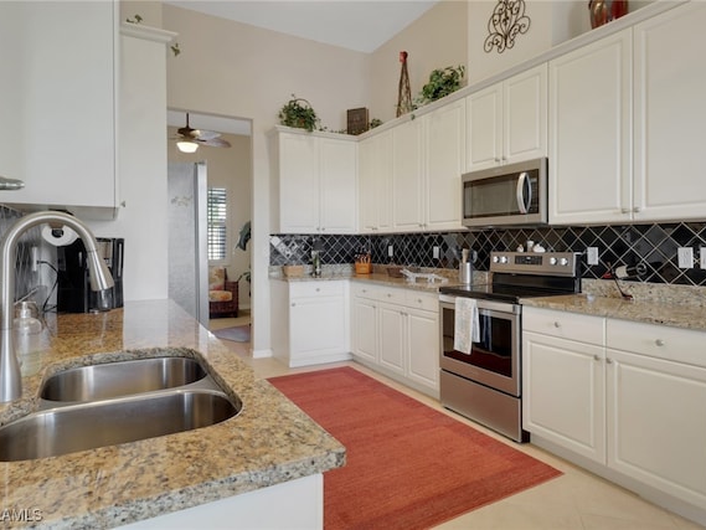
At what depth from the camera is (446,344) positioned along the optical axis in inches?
126

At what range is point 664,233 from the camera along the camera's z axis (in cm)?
246

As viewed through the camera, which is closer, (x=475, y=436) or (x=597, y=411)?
(x=597, y=411)

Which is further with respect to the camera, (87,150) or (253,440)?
(87,150)

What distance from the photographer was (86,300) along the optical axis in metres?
2.26

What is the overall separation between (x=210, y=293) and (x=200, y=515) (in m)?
7.08

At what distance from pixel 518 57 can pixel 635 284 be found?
175 centimetres

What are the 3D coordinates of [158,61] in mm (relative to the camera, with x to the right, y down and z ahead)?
(-1192, -1246, 2580)

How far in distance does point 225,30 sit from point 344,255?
2.79 metres

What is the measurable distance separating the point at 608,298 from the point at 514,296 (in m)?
0.58

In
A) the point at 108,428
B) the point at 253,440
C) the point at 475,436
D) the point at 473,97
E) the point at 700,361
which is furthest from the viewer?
the point at 473,97

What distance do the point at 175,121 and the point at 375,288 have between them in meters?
4.81

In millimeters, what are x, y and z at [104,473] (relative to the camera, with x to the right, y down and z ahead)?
(-367, 308, 624)

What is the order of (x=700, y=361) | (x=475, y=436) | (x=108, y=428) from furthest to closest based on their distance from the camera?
(x=475, y=436)
(x=700, y=361)
(x=108, y=428)

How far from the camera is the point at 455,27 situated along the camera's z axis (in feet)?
13.4

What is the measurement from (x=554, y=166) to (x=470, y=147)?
782 mm

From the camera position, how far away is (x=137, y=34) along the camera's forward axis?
8.19 feet

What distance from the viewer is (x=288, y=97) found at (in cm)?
490

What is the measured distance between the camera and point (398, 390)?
12.1 ft

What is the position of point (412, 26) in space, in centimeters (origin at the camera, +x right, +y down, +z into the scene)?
(65, -262, 462)

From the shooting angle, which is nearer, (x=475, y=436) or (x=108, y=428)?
(x=108, y=428)

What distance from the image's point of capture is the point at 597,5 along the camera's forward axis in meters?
2.59

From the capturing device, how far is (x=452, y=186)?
3.58m
